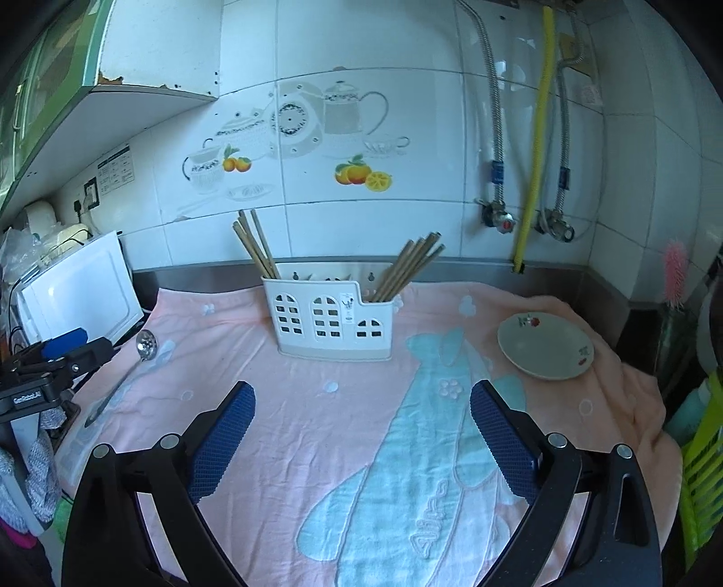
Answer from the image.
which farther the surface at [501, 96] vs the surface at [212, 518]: the surface at [501, 96]
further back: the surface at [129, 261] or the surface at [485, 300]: the surface at [129, 261]
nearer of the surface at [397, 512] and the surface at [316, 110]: the surface at [397, 512]
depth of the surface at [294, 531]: 21 cm
